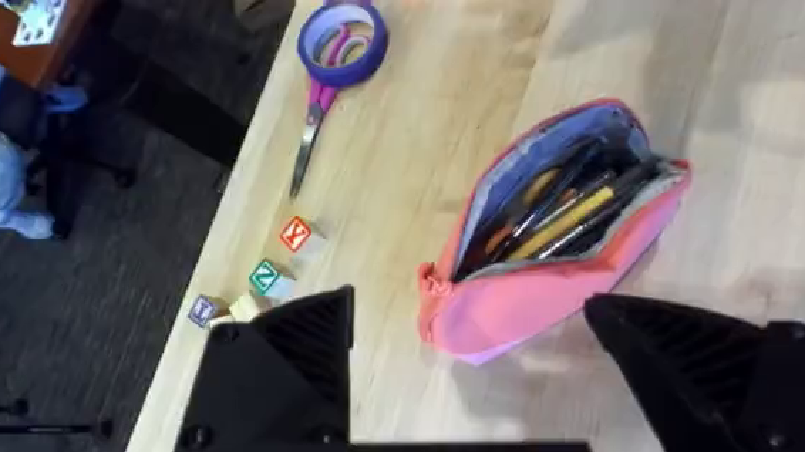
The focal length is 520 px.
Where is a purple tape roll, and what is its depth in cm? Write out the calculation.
Location: (320, 23)
Opposite edges: (297, 45), (387, 45)
Size in the image = 387 - 297 = 90 px
True size: about 9.9 cm
Depth = focal length * true size / size in the image = 520 * 9.9 / 90 = 57.2 cm
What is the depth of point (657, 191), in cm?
33.4
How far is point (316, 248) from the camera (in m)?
0.53
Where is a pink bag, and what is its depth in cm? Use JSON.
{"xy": [485, 311], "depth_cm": 38.1}
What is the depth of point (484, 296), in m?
0.37
